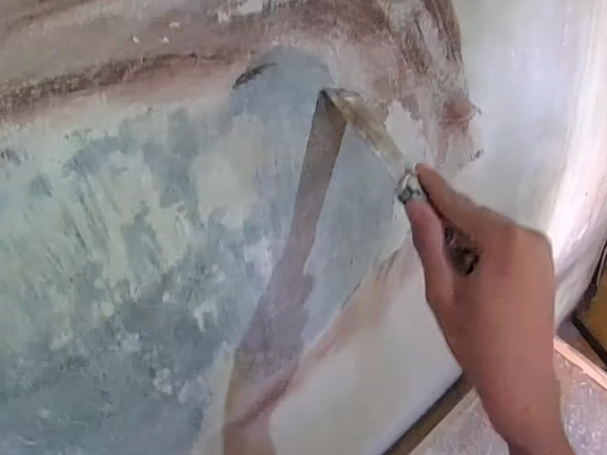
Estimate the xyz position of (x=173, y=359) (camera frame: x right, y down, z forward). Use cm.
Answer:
(-10.0, 9.9, 35.9)

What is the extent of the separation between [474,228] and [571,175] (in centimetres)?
73.2

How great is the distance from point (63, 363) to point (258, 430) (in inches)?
11.21

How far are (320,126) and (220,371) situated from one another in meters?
0.223

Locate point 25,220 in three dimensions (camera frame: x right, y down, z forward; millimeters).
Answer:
(-147, -8, 232)

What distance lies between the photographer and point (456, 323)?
257 millimetres

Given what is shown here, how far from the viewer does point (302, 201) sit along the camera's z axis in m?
0.381

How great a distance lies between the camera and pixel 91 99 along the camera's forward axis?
23.0 centimetres

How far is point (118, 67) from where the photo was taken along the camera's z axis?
0.761 ft

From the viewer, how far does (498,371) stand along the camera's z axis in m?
0.245

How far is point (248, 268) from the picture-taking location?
1.231 feet

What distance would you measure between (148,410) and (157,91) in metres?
0.254

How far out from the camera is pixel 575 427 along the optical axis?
0.813m

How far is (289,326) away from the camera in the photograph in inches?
17.82

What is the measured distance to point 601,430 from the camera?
2.609 feet

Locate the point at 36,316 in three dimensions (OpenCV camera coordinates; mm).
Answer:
(-160, 48, 260)
